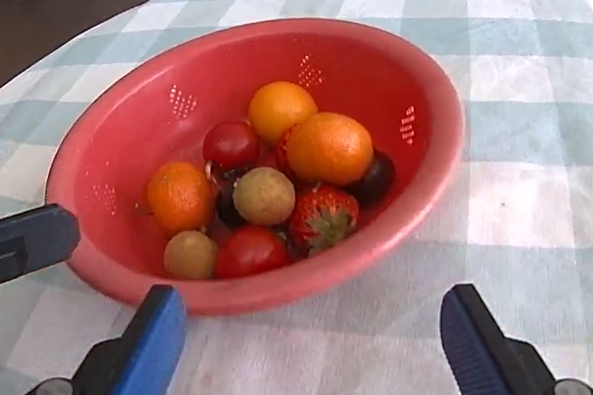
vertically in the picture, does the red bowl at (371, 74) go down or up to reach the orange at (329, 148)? down
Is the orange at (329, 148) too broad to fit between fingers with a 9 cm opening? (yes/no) no
